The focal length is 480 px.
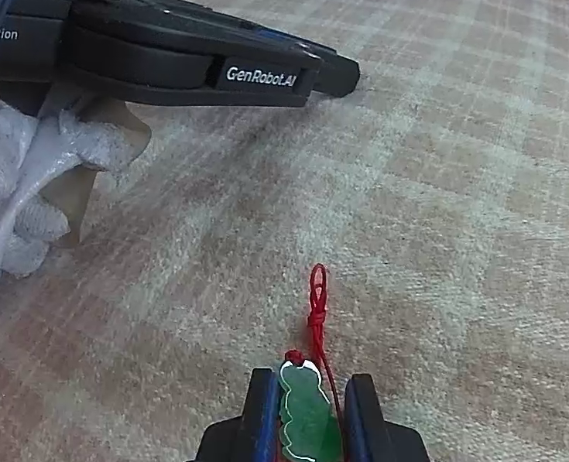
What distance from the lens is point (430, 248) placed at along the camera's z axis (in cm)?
15.1

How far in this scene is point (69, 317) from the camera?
0.493 ft

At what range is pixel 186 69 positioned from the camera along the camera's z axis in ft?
0.36

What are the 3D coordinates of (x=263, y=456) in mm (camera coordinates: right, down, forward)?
(-4, 43, 83)

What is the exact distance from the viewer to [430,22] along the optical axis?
26.0cm

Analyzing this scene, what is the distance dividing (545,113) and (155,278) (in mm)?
184

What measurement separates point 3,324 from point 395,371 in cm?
13.8

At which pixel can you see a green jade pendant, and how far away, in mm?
(310,423), 114 mm

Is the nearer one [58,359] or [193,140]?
[58,359]

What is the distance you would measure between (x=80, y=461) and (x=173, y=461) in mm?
30

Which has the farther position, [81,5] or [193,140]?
[193,140]

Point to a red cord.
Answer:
(318,303)

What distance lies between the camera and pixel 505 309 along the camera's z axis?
0.13 meters

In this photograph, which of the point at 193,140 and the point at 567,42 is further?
the point at 567,42

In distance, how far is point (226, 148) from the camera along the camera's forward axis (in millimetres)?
196

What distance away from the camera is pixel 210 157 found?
0.19 metres

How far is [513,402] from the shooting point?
0.11 meters

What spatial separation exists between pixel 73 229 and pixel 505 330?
154 mm

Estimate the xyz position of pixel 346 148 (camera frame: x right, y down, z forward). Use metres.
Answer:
(0.025, -0.033, 0.187)
